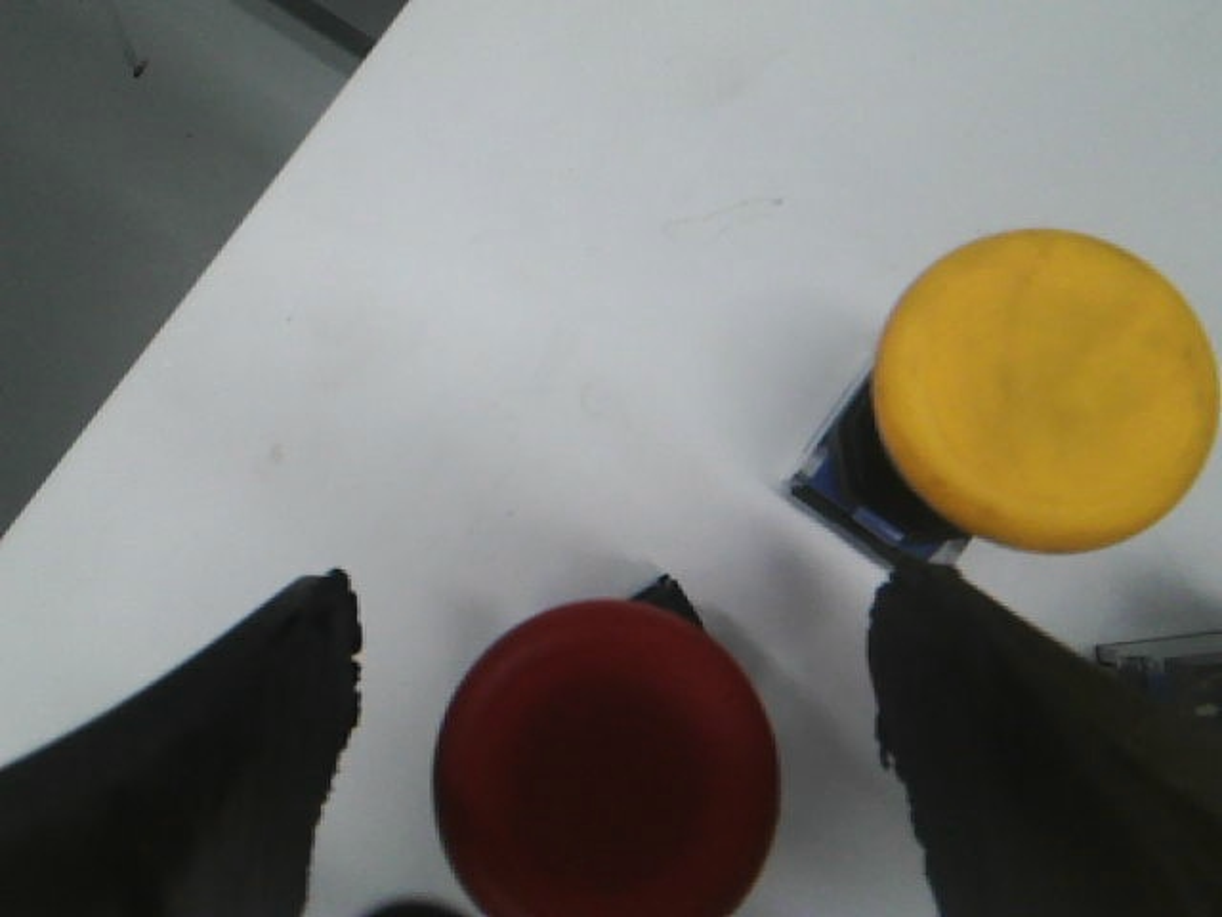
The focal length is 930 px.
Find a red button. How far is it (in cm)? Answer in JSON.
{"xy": [604, 782], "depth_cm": 10.3}
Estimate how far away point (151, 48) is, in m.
1.033
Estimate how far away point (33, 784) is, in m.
0.068
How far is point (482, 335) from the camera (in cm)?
19.0
